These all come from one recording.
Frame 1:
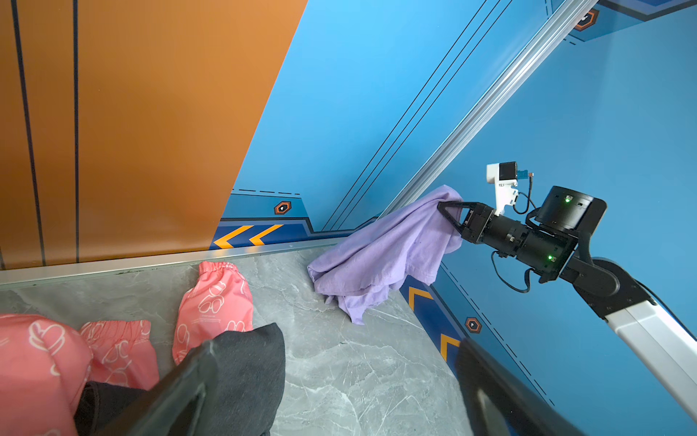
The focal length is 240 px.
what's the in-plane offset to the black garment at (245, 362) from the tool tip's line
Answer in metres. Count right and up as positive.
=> (-0.103, -0.171)
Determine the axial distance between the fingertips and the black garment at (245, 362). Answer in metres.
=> 0.112
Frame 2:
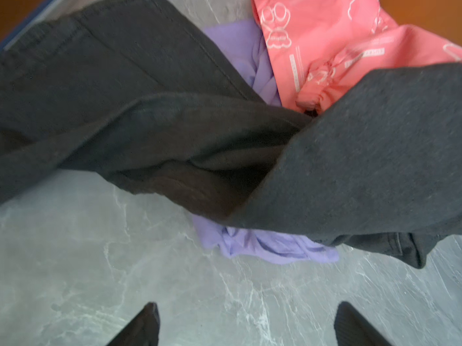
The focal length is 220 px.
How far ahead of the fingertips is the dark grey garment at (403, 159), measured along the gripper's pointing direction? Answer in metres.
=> 0.057
